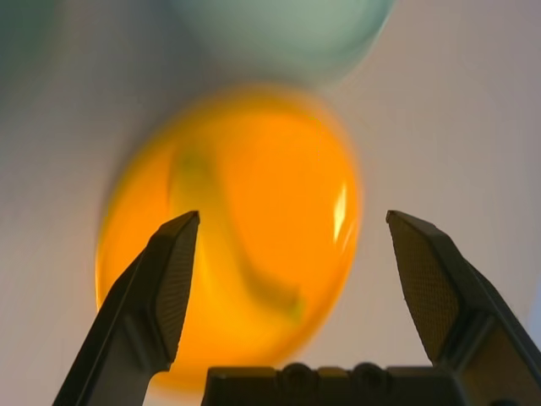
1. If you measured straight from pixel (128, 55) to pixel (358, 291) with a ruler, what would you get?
Roughly 26 centimetres in a straight line.
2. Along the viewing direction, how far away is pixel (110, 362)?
Around 7 centimetres.
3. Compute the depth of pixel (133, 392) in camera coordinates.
Approximately 8 centimetres.
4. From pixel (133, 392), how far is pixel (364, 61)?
~25 centimetres
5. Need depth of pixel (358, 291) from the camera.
About 31 centimetres from the camera.
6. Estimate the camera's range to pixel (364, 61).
Close to 24 centimetres.
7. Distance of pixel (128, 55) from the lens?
I'd say 17 centimetres.
